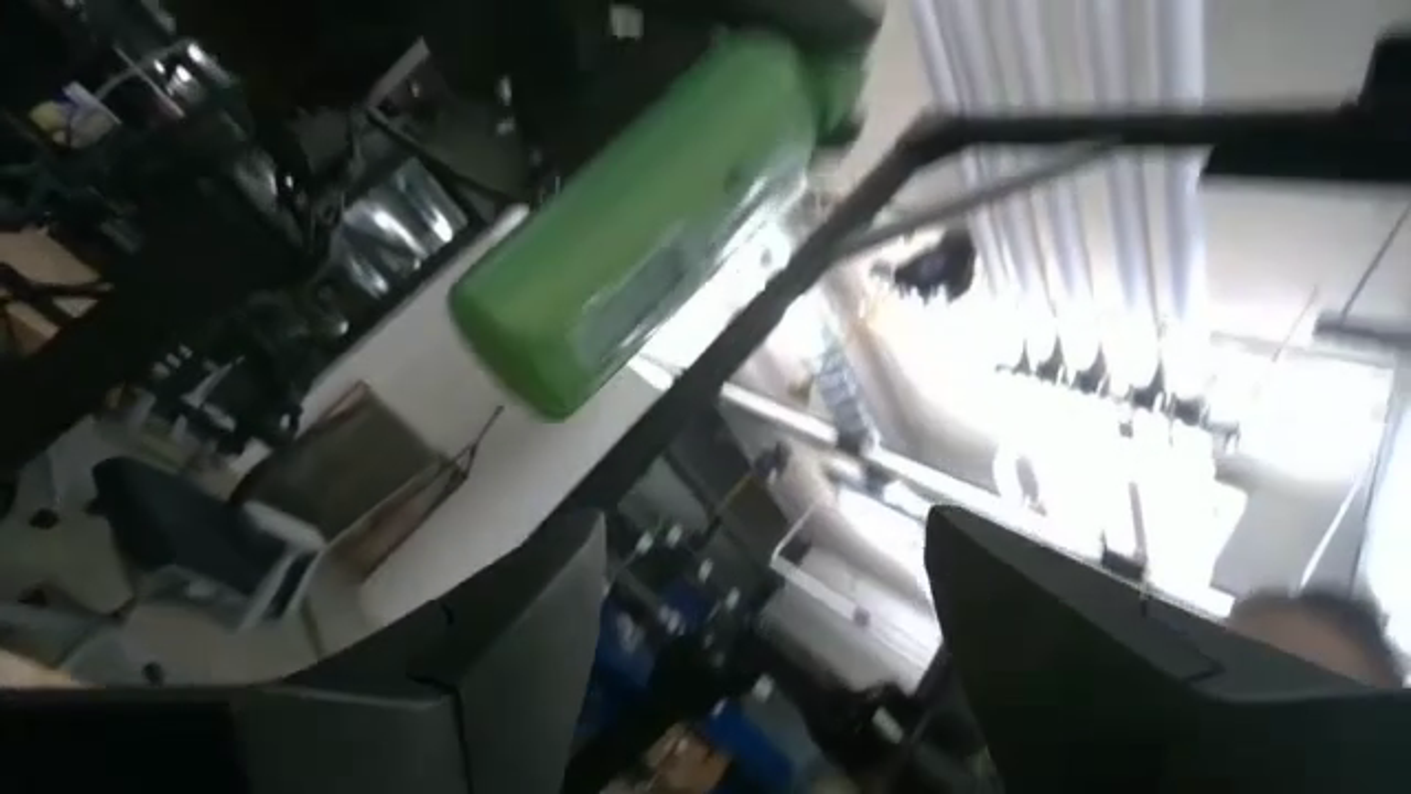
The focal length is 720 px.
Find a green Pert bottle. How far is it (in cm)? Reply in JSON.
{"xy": [565, 298], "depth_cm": 11.8}
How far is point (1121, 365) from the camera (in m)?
2.33
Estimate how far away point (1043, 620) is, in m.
0.08
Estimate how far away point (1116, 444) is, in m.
2.56
